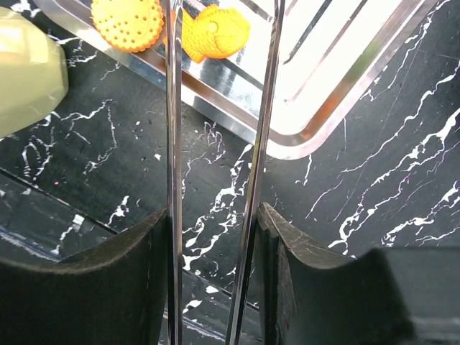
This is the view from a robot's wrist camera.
In the camera view, is neither 'the gripper is left of the round orange biscuit located at (130, 24)' nor 'the round orange biscuit located at (130, 24) is right of the gripper' false? No.
Switching this landscape shot to portrait by rotating it 90 degrees to the right, is the round orange biscuit located at (130, 24) above or below the orange fish-shaped cake located at (218, 32)? Above.
